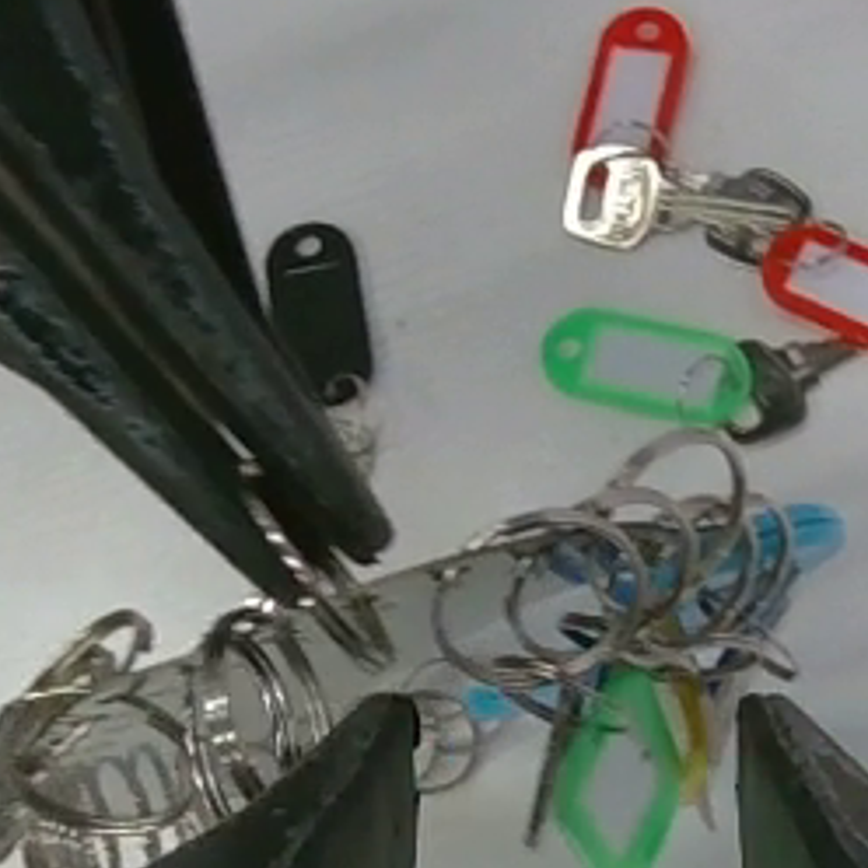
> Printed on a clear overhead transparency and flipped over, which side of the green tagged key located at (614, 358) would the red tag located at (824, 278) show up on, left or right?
Left.
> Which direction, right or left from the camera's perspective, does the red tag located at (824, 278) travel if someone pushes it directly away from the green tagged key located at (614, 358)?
Right.
